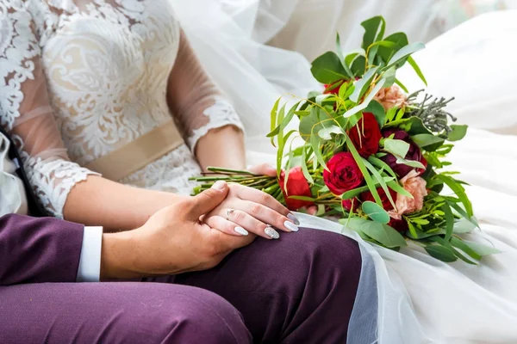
I'm curious how wide the beige satin sash at (138,152) is.
~0.039 meters
Between the beige satin sash at (138,152) and the white shirt cuff at (90,255), what's closest to the camera?
The white shirt cuff
Depth of the bridal bouquet at (372,153) from the viewer?
~1.176 meters
